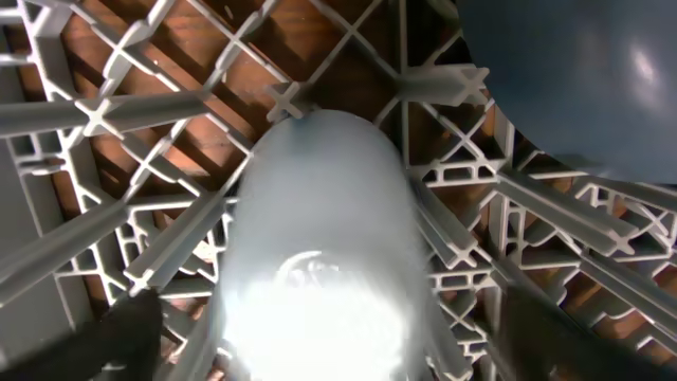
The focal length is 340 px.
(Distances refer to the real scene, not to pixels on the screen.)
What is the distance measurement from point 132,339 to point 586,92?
13.9cm

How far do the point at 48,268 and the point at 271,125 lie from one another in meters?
0.112

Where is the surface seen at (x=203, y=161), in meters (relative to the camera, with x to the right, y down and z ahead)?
(-0.072, -0.015, 0.188)

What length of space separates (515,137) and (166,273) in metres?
0.176

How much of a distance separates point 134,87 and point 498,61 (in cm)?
16.9

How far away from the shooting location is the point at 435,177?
0.185m

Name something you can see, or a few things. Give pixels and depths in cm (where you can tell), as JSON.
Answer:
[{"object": "light-blue cup", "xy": [316, 243]}, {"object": "dishwasher rack", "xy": [106, 106], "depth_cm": 9.4}]

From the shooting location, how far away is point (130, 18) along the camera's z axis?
0.550 feet

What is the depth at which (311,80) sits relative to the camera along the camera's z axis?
6.80 inches

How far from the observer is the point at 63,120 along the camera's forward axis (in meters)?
0.143

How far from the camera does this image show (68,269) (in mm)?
193

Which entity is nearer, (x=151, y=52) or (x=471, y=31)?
(x=471, y=31)

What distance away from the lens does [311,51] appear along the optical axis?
173mm

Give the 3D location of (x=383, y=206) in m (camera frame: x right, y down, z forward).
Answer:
(0.012, 0.005, 0.086)

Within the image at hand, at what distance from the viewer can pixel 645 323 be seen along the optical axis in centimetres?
22.3

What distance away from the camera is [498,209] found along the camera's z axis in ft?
0.628

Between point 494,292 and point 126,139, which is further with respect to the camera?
point 494,292

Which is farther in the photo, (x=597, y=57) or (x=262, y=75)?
(x=262, y=75)
